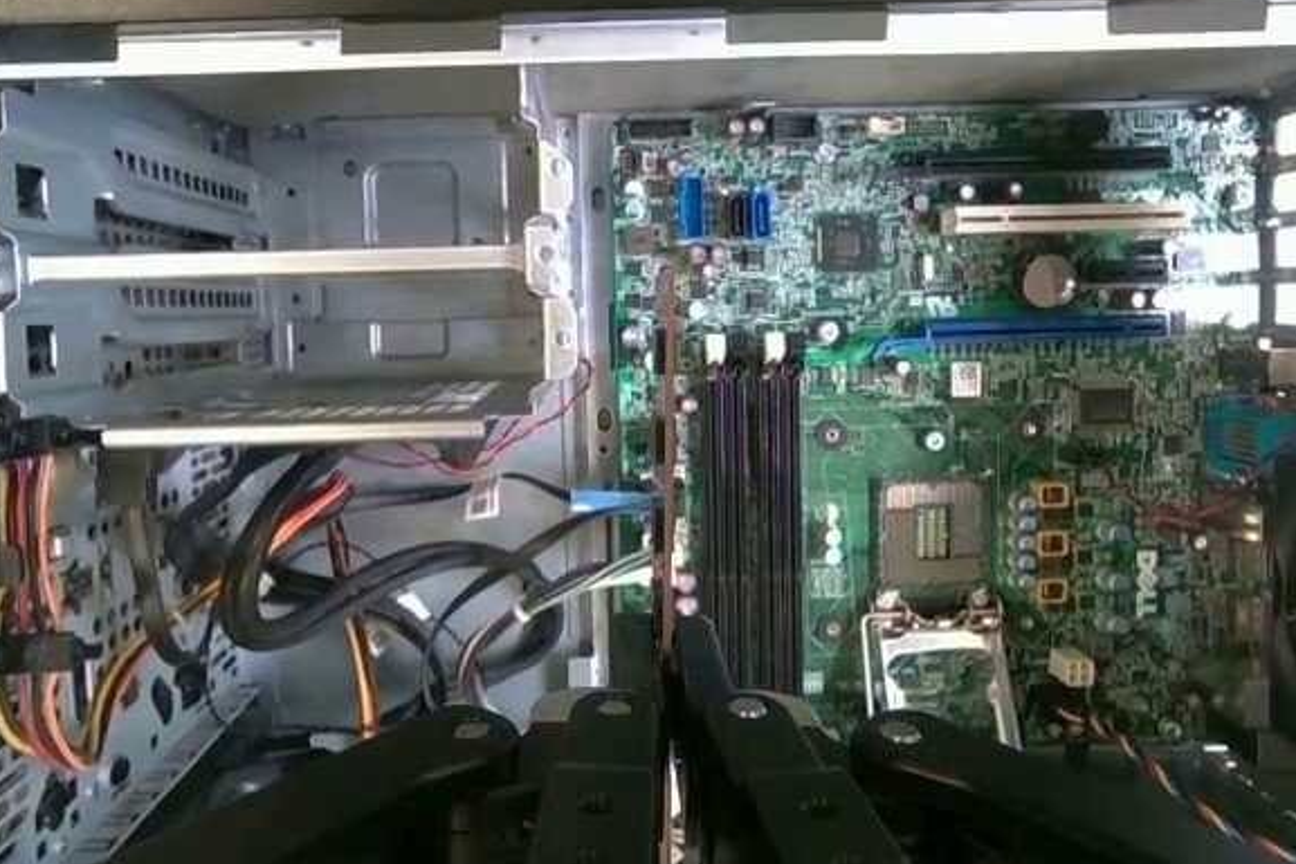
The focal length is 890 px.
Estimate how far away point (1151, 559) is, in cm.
33.6
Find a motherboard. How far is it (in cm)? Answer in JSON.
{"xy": [946, 328], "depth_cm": 33.0}
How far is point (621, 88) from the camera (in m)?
0.294
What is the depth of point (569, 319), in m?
0.187
